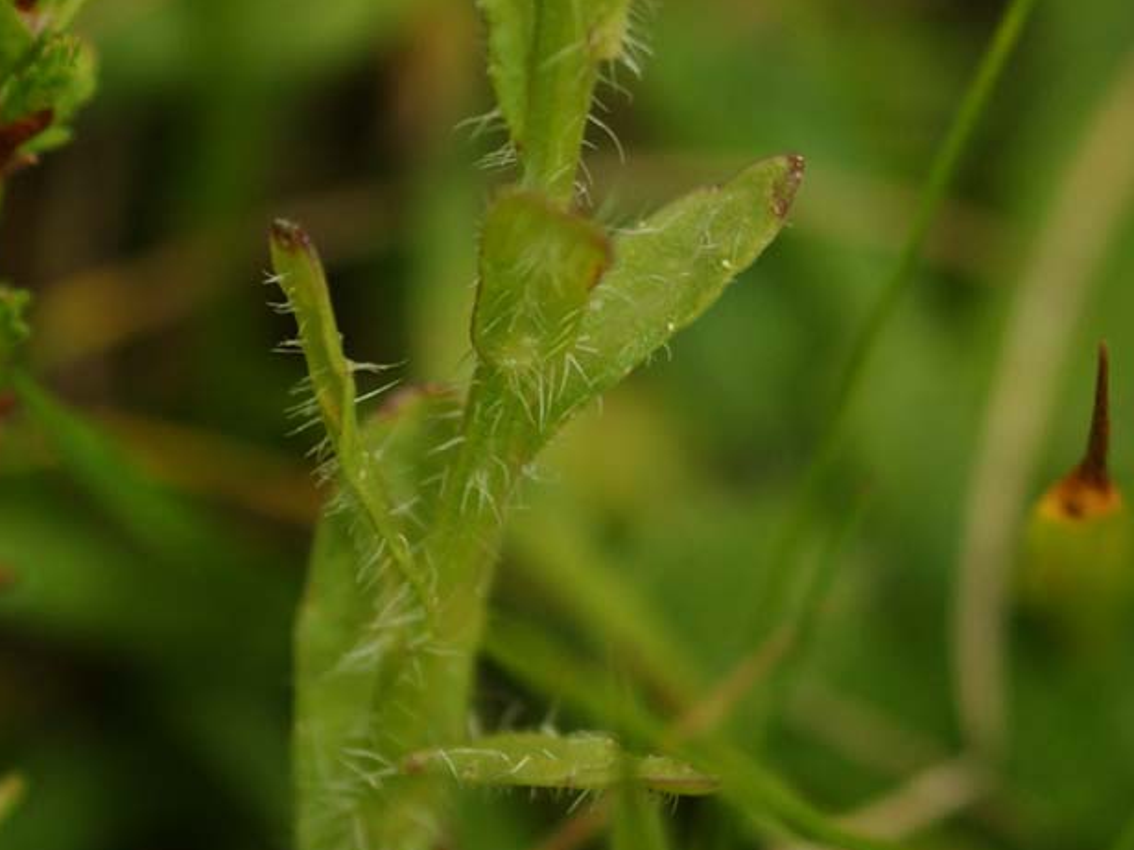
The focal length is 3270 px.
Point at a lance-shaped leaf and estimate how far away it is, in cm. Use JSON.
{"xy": [353, 690], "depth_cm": 12.7}
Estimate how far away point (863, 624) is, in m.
0.178
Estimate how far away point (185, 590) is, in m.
0.173
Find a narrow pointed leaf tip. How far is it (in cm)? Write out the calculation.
Location: (336, 393)
Edges: (277, 220), (415, 592)
Span in pixels = sqrt((415 - 277)**2 + (592 - 220)**2) = 397 px
Actual span ~ 1.4 cm
Depth = focal length * actual span / span in pixels = 3270 * 1.4 / 397 = 11.5 cm
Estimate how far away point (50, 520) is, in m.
0.173
